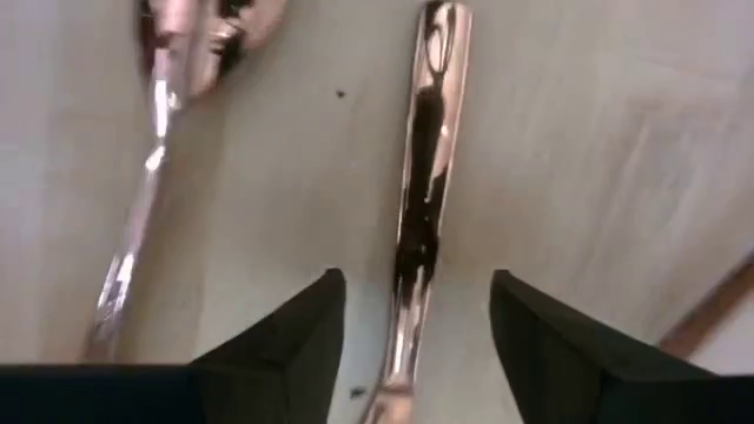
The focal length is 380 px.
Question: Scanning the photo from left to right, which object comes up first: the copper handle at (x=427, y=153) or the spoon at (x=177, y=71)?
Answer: the spoon

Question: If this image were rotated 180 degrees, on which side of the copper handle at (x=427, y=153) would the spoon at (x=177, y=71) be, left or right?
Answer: right

